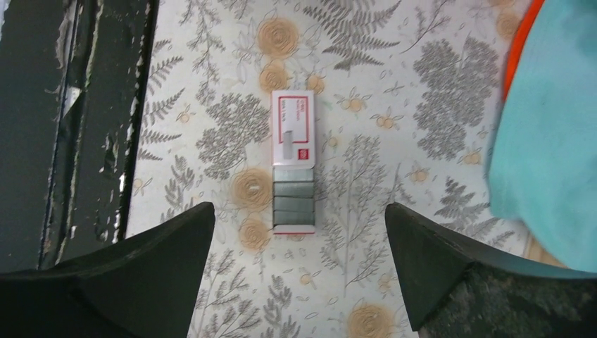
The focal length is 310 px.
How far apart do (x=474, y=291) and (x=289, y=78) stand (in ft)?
0.830

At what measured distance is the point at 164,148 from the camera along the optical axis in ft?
0.913

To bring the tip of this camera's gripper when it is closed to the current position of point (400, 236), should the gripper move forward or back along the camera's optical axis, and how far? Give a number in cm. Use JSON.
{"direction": "back", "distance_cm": 2.3}

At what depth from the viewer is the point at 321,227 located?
28.8 centimetres

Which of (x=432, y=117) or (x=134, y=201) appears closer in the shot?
(x=134, y=201)

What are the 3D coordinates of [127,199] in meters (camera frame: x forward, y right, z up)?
(0.274, -0.158, -0.025)

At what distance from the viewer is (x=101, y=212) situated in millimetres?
271

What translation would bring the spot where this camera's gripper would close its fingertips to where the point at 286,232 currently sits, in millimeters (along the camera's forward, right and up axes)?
(126, -12, -36)

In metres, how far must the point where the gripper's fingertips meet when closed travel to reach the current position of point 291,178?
0.128

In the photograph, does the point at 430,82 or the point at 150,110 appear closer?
the point at 150,110

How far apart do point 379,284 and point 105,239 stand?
0.839 feet

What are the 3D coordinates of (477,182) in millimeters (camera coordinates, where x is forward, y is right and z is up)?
(302, 176, -10)

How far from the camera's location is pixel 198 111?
0.282 meters

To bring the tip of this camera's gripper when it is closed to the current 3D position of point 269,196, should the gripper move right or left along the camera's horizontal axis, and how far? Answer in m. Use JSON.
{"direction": "left", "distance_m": 0.029}

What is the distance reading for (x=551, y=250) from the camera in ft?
0.852

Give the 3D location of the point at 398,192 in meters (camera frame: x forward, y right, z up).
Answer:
(0.295, 0.094, -0.020)

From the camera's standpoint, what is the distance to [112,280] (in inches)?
2.71

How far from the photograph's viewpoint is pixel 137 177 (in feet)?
0.904

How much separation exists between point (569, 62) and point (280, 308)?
1.138ft

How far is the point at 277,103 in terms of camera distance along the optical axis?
275 mm

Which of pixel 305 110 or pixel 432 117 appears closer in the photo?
pixel 305 110

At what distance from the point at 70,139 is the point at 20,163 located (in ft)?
0.147

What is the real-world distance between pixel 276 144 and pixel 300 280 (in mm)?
129

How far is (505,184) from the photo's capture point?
0.282 meters

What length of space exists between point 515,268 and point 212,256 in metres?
0.254
